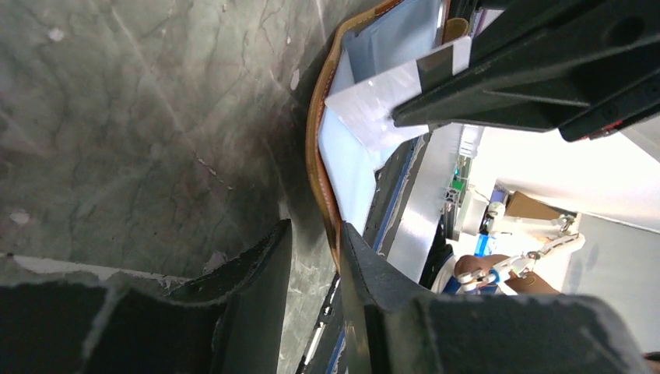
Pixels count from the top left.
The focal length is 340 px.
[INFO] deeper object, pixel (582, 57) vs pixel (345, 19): pixel (345, 19)
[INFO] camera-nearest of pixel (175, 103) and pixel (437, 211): pixel (175, 103)
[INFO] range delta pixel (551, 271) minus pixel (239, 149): 211 centimetres
